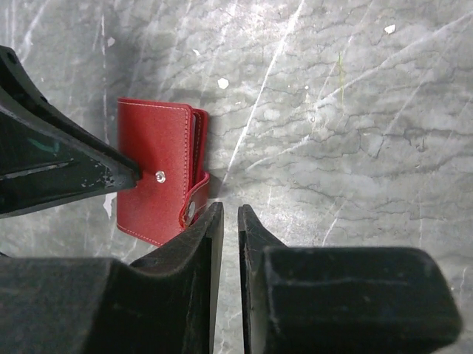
the red card holder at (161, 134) offset from the gripper tips along pointing direction: 0.063m.
sideways alignment to the red card holder: 0.051m to the left.
